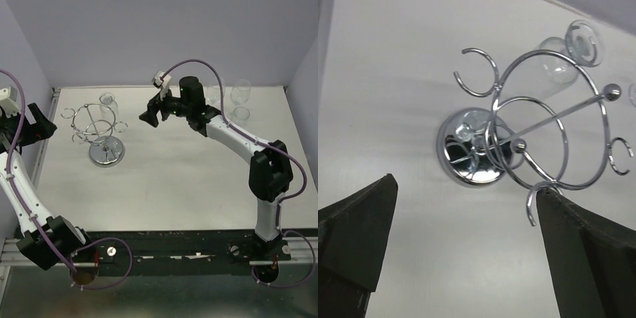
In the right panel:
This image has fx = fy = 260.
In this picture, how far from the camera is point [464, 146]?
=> 18.1 inches
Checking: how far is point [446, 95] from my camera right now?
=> 18.8 inches
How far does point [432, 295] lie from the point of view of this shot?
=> 16.5 inches
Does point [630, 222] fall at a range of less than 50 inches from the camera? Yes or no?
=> Yes
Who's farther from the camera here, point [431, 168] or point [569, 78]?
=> Point [431, 168]
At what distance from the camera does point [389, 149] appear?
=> 16.7 inches
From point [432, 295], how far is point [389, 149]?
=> 9.8 inches
